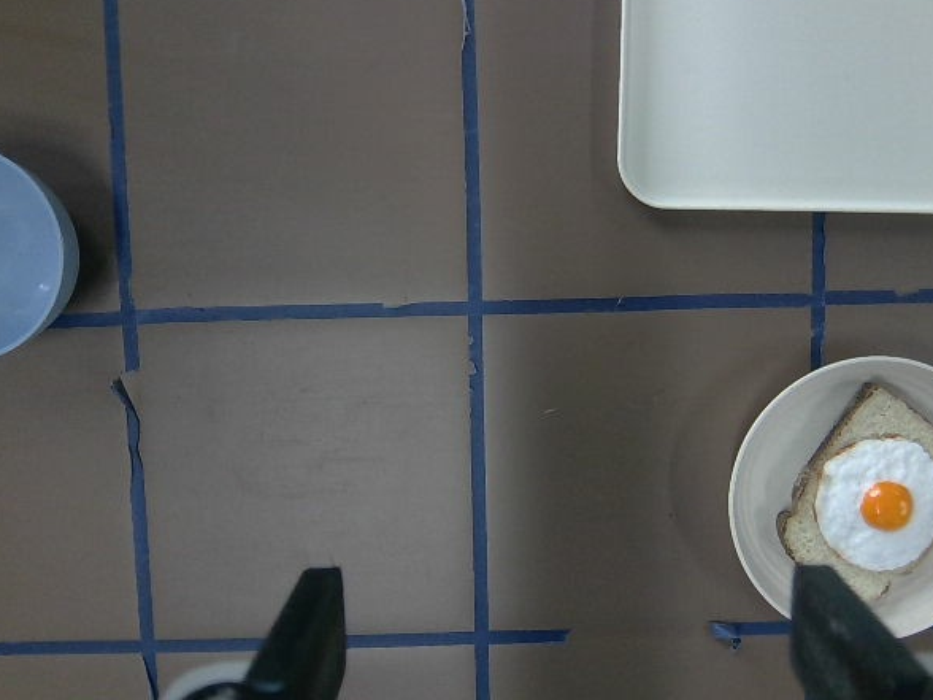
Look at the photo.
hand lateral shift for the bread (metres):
right 0.24
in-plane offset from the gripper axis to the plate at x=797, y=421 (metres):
right 0.19, down 0.05
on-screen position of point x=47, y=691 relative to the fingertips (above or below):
below
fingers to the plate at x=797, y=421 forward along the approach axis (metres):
0.35
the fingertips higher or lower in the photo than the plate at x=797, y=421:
lower
